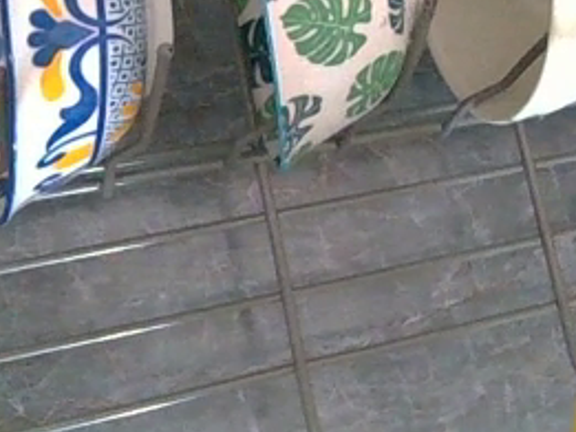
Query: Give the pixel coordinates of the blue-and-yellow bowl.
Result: [47, 29]
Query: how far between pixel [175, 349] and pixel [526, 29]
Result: 17.7 cm
